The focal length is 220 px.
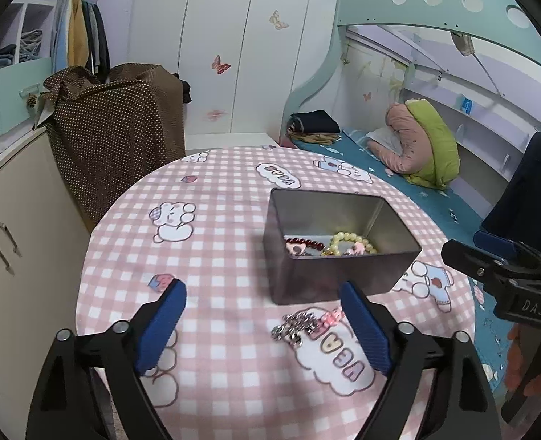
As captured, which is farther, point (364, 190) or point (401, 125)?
point (401, 125)

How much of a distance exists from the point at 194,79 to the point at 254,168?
3.925 feet

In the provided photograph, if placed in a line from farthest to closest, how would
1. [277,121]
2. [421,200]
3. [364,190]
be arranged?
[277,121] → [421,200] → [364,190]

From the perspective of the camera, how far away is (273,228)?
201mm

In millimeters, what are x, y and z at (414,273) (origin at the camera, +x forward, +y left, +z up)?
(249, -194, -70)

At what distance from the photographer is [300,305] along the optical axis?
20.0 cm

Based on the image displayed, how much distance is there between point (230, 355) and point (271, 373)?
0.036 metres

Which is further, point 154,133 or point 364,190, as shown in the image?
point 154,133

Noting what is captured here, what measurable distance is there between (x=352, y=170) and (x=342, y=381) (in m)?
0.423

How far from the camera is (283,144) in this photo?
155.9cm

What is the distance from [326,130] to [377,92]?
768 mm

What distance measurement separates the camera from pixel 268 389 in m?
0.134

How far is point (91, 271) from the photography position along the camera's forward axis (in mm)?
178

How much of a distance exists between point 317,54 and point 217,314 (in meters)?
1.706

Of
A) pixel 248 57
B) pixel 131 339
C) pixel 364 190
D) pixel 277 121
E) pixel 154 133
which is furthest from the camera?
pixel 277 121

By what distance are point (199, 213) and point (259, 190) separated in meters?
0.106

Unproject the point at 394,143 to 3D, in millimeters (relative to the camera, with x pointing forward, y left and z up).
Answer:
(1317, -866, 532)

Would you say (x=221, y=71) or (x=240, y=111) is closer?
(x=221, y=71)

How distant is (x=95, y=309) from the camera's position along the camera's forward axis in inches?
5.88

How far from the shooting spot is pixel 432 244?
0.995ft

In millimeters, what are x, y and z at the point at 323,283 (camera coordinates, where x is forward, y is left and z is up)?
(183, -46, -54)

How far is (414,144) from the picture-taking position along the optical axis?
3.794 feet

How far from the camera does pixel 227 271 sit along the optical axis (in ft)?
0.718
